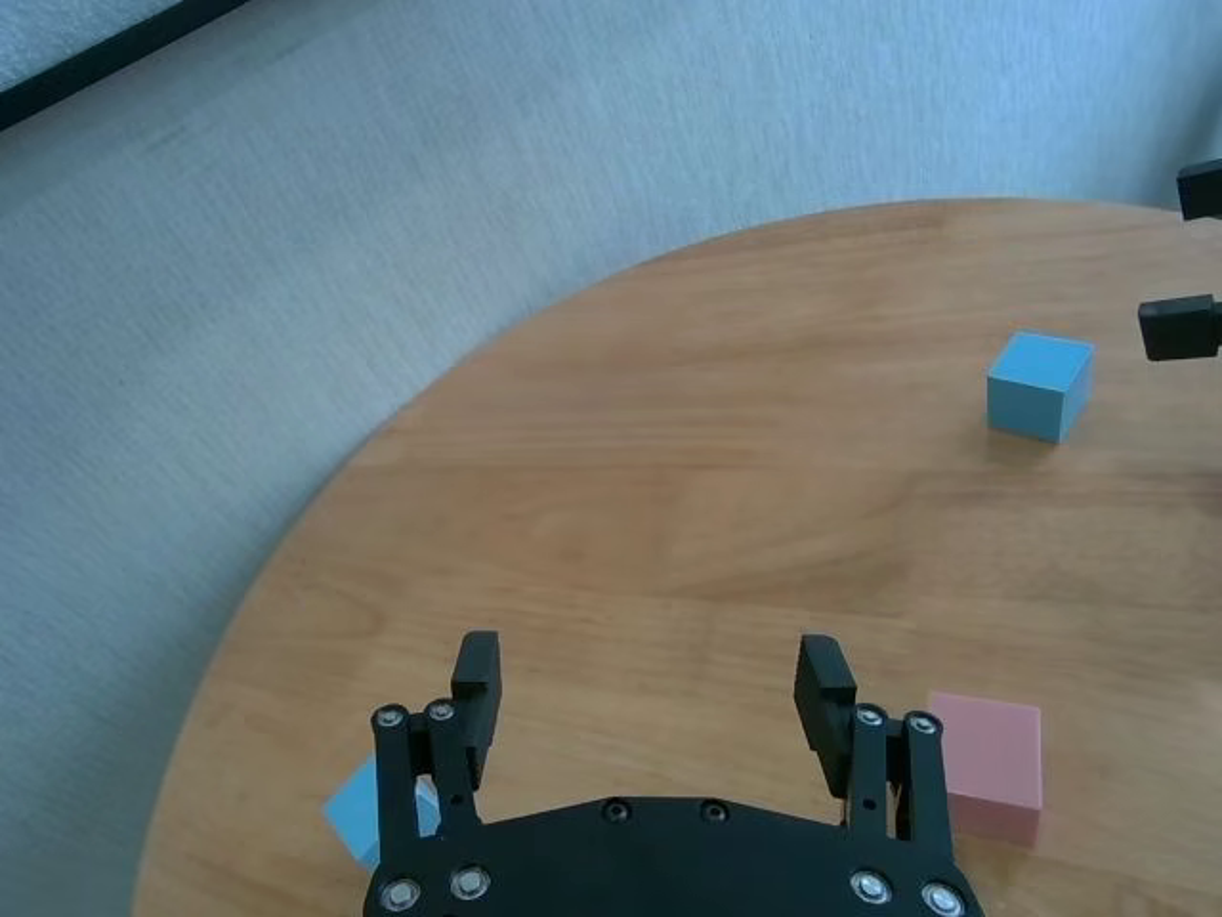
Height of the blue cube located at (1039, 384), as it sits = 31 millimetres.
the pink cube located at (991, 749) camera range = 211 millimetres.
